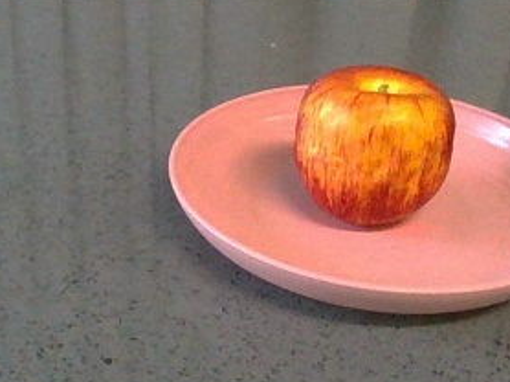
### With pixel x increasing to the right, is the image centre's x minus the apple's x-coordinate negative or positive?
negative

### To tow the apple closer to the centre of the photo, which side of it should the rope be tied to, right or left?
left

